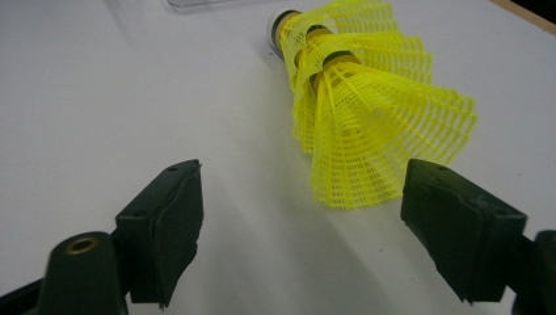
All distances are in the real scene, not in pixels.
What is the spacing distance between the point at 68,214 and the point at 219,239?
0.06 metres

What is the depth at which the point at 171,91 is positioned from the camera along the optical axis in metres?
0.16

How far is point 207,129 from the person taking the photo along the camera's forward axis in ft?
0.49

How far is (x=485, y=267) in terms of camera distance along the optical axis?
0.06 metres

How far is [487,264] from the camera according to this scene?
6.4cm

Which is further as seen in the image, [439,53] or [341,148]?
[439,53]

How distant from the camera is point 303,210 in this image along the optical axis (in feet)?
0.42

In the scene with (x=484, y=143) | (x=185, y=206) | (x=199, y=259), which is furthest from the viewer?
(x=484, y=143)

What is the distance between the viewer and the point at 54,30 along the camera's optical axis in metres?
0.18

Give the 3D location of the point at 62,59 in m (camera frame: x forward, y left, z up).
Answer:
(0.165, 0.126, 0.057)

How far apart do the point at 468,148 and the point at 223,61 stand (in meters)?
0.16

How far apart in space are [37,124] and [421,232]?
0.565 ft

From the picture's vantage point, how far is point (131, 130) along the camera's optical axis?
5.59 inches

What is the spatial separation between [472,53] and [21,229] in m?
0.30

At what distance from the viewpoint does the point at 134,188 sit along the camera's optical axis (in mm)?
124

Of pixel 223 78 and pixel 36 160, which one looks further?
pixel 223 78

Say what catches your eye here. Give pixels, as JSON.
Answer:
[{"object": "clear tray", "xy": [197, 3]}]

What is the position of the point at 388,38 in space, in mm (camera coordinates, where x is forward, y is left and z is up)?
(127, -50, 53)
